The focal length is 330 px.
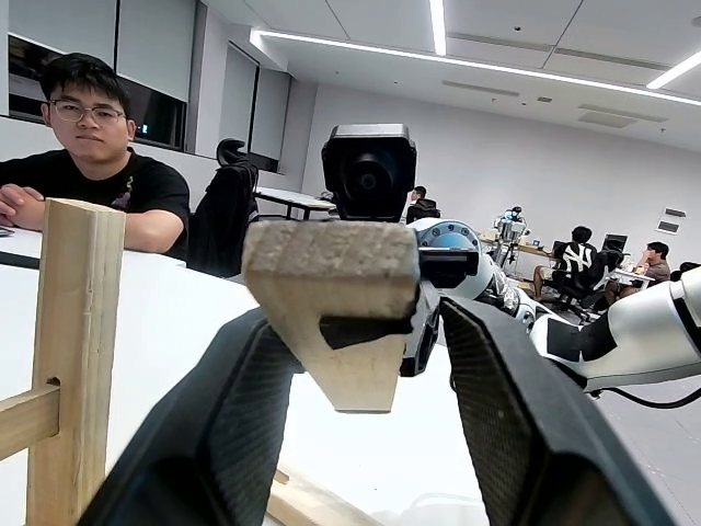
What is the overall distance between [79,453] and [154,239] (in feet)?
2.552

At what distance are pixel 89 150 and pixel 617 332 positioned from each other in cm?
116.0

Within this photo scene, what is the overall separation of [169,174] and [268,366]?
112.8 cm

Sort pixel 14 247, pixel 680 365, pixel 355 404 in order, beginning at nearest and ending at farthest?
pixel 355 404, pixel 680 365, pixel 14 247

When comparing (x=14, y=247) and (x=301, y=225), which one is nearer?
(x=301, y=225)

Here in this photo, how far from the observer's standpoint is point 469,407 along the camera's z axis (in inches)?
3.08

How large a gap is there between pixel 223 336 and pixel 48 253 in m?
0.174

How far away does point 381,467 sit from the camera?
0.339 m

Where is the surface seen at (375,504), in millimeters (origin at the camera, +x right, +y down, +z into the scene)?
(11, 195, 297)

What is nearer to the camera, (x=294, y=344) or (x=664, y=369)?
(x=294, y=344)

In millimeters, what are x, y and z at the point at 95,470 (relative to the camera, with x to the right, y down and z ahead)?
(-150, 104, 186)

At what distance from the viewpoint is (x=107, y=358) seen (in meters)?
0.190

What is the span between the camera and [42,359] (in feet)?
0.579

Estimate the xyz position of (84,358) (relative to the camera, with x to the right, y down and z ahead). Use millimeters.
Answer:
(-149, 40, 178)

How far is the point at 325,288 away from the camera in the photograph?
0.055m

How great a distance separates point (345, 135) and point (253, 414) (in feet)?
0.405

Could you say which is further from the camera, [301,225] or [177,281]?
[177,281]

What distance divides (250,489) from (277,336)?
3.0 cm

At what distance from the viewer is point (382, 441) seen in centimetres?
37.7

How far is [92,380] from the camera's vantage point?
182mm

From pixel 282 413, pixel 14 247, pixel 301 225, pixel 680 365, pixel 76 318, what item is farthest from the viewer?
pixel 14 247

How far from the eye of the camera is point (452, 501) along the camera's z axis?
32.1cm

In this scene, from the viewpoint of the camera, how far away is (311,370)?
8.8 centimetres
